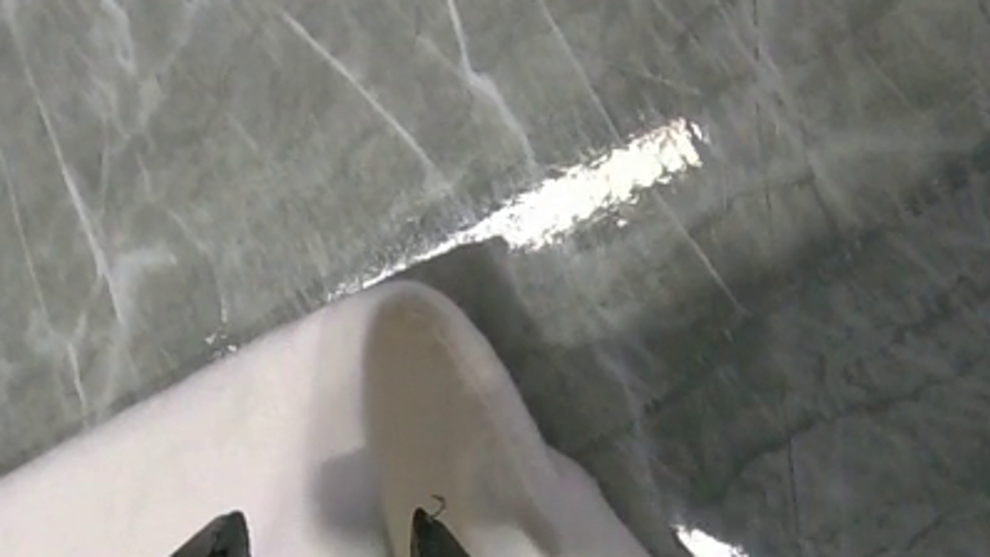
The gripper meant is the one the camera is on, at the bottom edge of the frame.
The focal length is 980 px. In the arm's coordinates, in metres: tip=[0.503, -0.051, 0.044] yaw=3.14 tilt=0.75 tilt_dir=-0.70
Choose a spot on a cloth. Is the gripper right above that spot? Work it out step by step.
Cloth: pixel (376, 409)
Where the gripper would land: (409, 482)
Gap right in the image ≈ -0.007 m
Gap up in the image ≈ 0.012 m
Image right, in the arm's axes = (cos(yaw), sin(yaw)) = (cos(3.14), sin(3.14)) = (-1.000, 0.002)
Image up, in the arm's axes = (-sin(yaw), cos(yaw)) = (-0.002, -1.000)
Move = gap right × image right + gap up × image up = -0.007 × (-1.000, 0.002) + 0.012 × (-0.002, -1.000) = (0.007, -0.012) m
New position = tip + move = (0.503, -0.051) + (0.007, -0.012) = (0.510, -0.063) m
Length of the move = √(0.007² + (-0.012)²) = 0.014 m
Lined up (within 0.02 m)? 0.014 < 0.02, so yes
